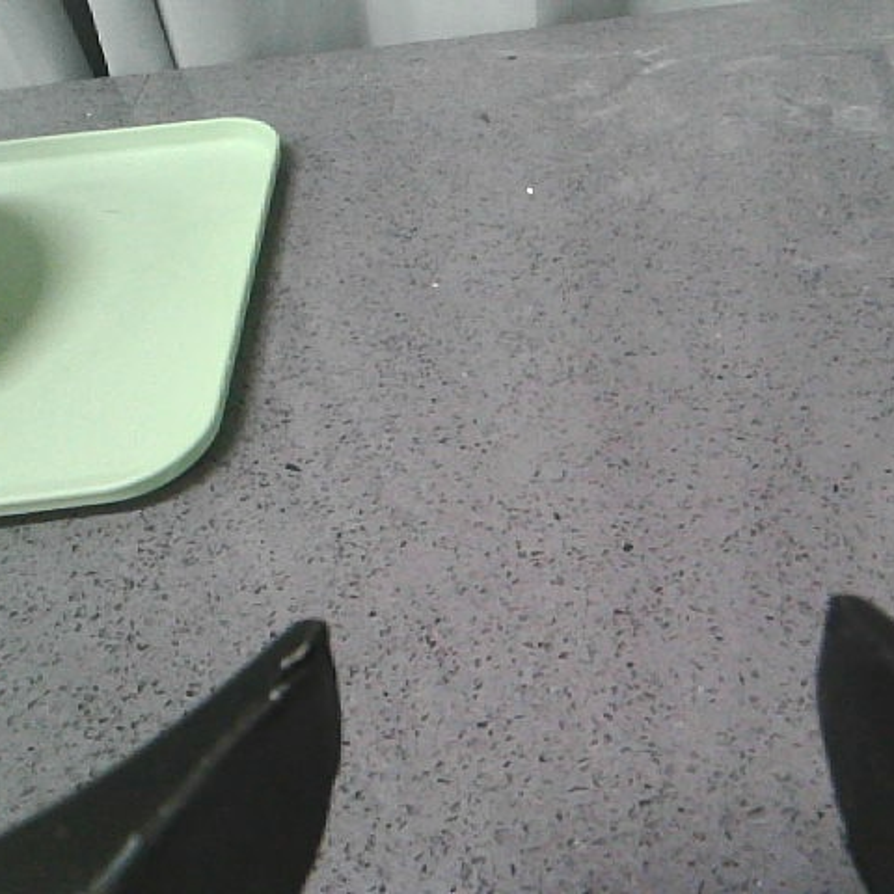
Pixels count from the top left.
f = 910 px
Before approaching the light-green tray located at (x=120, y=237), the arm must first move 21.8 cm left and 0.1 cm up.
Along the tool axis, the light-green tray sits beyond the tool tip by 34.1 cm.
